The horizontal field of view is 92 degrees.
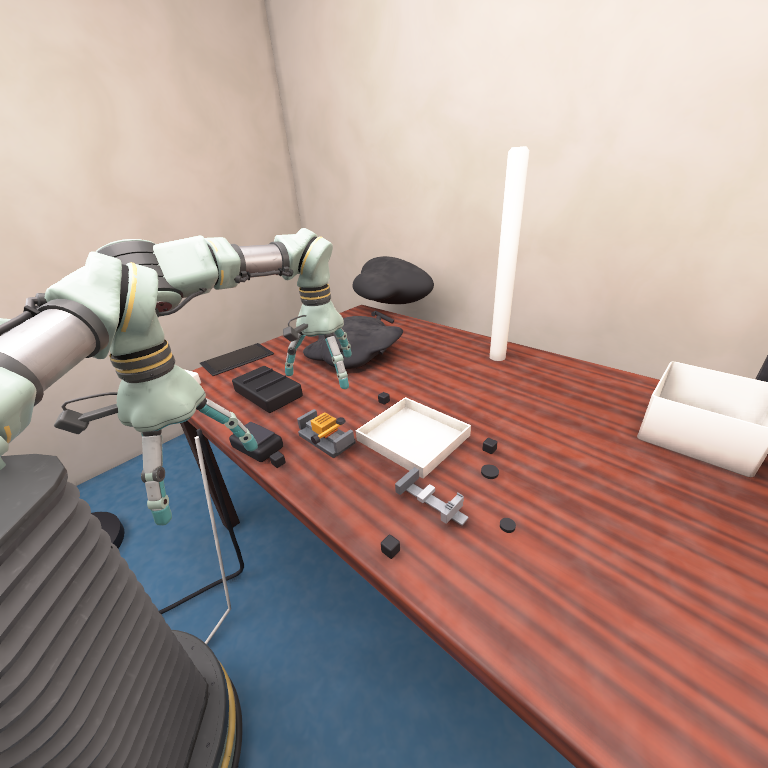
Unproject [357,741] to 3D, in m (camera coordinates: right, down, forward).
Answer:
(-0.075, 1.014, 1.053)

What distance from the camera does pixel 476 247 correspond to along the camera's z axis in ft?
5.680

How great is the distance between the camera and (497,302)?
123.7cm

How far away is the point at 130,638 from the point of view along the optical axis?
2.326 ft

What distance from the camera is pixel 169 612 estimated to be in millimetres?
1402

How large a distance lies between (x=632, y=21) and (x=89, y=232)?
7.363 feet

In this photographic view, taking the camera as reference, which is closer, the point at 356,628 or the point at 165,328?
the point at 356,628

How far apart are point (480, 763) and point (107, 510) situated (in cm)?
189.7

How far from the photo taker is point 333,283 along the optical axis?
2560mm

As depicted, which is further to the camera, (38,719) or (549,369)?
(549,369)

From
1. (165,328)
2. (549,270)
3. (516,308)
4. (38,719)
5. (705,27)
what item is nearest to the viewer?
(38,719)

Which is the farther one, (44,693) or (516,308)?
(516,308)

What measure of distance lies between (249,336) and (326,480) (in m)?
1.890

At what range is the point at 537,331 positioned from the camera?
1.697 meters

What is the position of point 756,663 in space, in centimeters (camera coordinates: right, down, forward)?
(52.0, 39.0, 51.9)

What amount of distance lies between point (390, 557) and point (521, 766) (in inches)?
33.09

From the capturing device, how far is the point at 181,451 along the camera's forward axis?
2227 millimetres

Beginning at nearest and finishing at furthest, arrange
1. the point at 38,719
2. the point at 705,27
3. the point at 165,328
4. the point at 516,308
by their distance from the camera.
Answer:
1. the point at 38,719
2. the point at 705,27
3. the point at 516,308
4. the point at 165,328

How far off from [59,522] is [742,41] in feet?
6.124

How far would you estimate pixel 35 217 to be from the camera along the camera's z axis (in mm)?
1600

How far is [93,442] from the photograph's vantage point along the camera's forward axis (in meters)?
2.023

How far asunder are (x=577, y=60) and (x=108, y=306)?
159.3cm

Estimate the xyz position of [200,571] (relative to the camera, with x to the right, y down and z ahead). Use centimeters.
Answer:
(-76.1, 77.7, 154.0)
